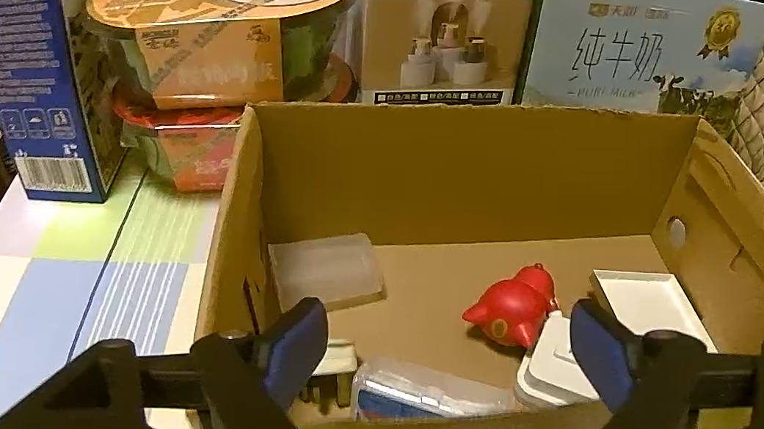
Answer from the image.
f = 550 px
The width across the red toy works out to 1.7 in.
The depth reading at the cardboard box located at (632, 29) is 17.3 in.
